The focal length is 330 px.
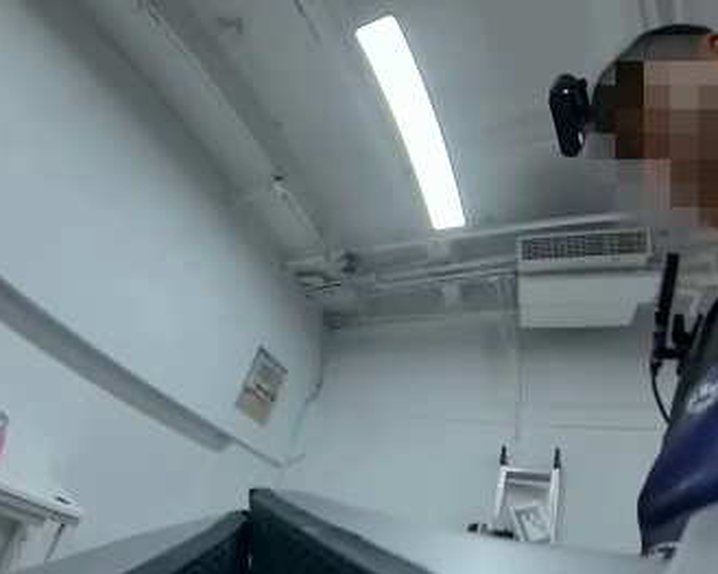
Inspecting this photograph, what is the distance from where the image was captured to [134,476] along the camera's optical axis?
1.489 meters

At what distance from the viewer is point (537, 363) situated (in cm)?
270.2

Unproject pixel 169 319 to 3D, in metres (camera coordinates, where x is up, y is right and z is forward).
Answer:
(-0.186, -1.146, 1.771)

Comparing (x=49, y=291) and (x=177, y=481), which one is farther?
(x=177, y=481)

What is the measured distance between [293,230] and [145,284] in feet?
4.672

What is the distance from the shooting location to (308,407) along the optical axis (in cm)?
309.1

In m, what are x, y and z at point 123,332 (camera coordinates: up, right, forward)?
(-0.232, -1.264, 1.460)

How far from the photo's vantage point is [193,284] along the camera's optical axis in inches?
78.27

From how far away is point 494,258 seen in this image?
2716 mm

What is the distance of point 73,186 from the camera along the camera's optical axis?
127.0 cm

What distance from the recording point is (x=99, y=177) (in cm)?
142.4

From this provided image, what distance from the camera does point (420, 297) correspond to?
3.520 metres

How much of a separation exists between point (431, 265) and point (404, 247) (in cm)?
26.5

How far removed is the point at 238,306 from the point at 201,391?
73.4 cm

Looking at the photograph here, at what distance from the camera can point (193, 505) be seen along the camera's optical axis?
6.134ft

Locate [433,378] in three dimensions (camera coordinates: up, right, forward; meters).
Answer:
(-0.778, 0.666, 2.909)

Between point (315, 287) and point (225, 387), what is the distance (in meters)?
1.407

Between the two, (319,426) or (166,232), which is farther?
(319,426)

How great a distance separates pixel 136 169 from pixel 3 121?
0.825m

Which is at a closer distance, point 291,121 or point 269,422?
point 291,121

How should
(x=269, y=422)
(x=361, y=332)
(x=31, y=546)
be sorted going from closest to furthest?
(x=31, y=546)
(x=269, y=422)
(x=361, y=332)

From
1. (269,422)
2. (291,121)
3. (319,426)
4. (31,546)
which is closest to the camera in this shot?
(31,546)

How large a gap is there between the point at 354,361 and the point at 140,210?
2.415 metres
